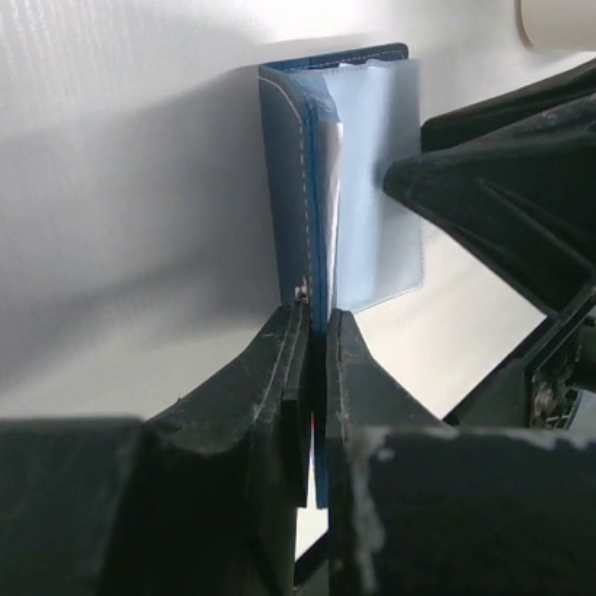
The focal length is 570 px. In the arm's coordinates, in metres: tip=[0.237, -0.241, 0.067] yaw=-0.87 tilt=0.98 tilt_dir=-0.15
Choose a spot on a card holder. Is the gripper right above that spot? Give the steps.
Card holder: pixel (371, 255)
Going straight down, the gripper lands at: (181, 260)
Error right in the picture ≈ 0.073 m
Error up in the picture ≈ -0.012 m
Picture right, in the arm's axes = (cos(yaw), sin(yaw)) = (cos(-0.87), sin(-0.87)) = (0.645, -0.764)
Picture up, in the arm's axes = (-sin(yaw), cos(yaw)) = (0.764, 0.645)
Move = error right × picture right + error up × picture up = 0.073 × (0.645, -0.764) + (-0.012) × (0.764, 0.645) = (0.038, -0.064) m
New position = tip + move = (0.237, -0.241) + (0.038, -0.064) = (0.275, -0.305) m
Length of the move = √(0.038² + (-0.064)²) = 0.074 m
Lined up (within 0.02 m)? 0.074 ≥ 0.02, so no
